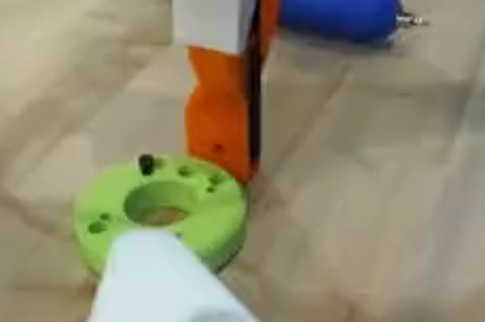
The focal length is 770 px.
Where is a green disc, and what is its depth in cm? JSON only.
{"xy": [166, 191], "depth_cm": 41.9}
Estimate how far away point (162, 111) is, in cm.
51.1
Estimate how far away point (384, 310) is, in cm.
37.4
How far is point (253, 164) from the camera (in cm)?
45.0
